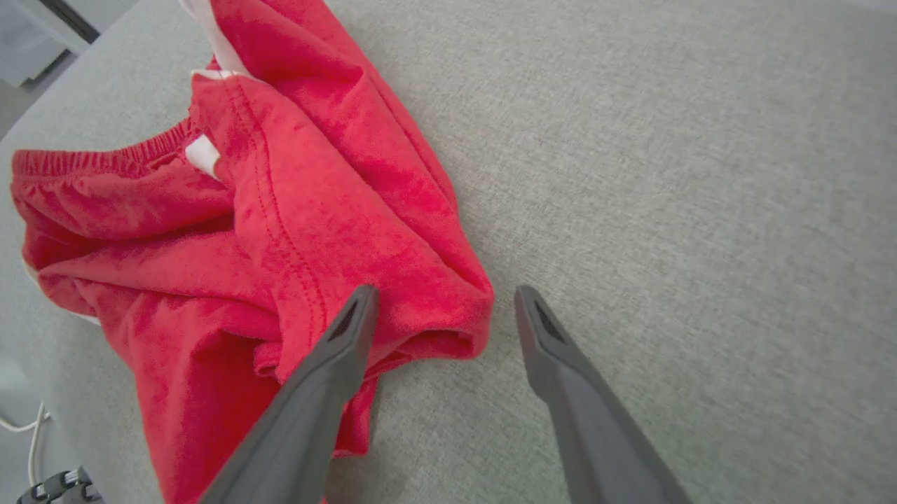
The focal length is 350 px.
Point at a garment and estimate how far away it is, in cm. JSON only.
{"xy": [279, 224], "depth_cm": 11.8}
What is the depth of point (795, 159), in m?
0.14
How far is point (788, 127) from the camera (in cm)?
15.1
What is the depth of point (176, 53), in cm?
24.5
